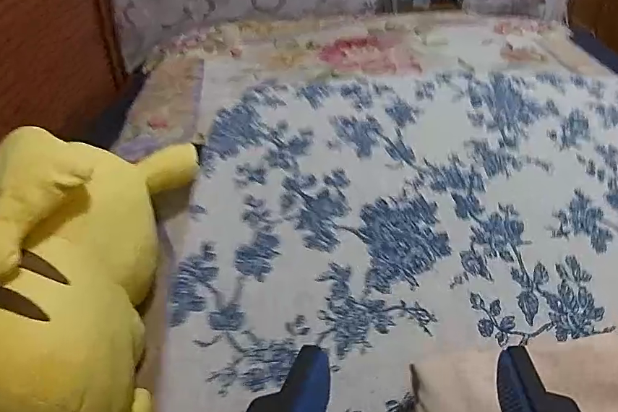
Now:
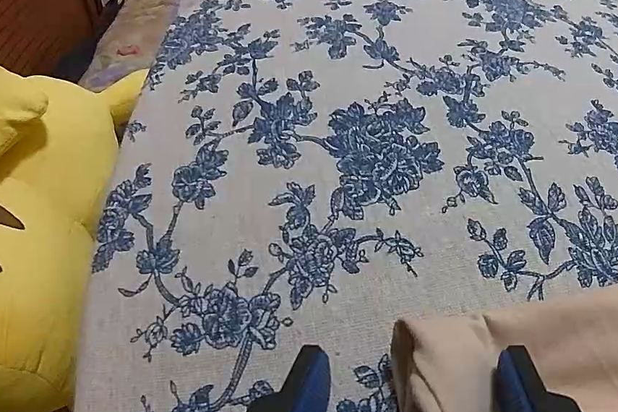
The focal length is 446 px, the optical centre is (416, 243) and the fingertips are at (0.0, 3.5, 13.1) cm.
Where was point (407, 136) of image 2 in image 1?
[422, 227]
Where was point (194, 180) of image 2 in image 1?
[252, 258]
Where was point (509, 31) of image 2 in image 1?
[506, 129]
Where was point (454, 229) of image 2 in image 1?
[459, 300]
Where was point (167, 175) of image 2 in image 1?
[229, 252]
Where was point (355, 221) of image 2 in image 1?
[384, 295]
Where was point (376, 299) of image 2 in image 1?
[402, 352]
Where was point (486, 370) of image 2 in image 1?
[475, 399]
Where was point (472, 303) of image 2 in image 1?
[473, 355]
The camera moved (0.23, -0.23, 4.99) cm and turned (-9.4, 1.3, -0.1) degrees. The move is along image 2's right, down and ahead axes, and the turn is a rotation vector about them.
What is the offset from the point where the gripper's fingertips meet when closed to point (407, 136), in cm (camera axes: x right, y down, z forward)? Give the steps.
In image 1: (422, 227)
Lens distortion: too large to triangulate
Depth ≈ 18.6 cm
Right of the camera = (x − centre x) × depth ÷ focal length = (407 − 416) × 18.6 ÷ 446 = -0.4 cm
Down from the camera = (y − centre y) × depth ÷ focal length = (136 − 243) × 18.6 ÷ 446 = -4.5 cm
Offset = (right, down, depth) − fingertips = (-0.4, -4.5, 18.6) − (0.0, 3.5, 13.1) = (-0.4, -8.0, 5.5) cm
Would closing now pinch that exact spot? no
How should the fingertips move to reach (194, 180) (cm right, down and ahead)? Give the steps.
In image 1: (252, 258)
Lens distortion: too large to triangulate
Depth ≈ 16.5 cm
Right of the camera ≈ -9.1 cm
Down from the camera ≈ -2.6 cm
Offset = (right, down, depth) − fingertips = (-9.1, -2.6, 16.5) − (0.0, 3.5, 13.1) = (-9.1, -6.1, 3.4) cm
Would closing now pinch that exact spot? no
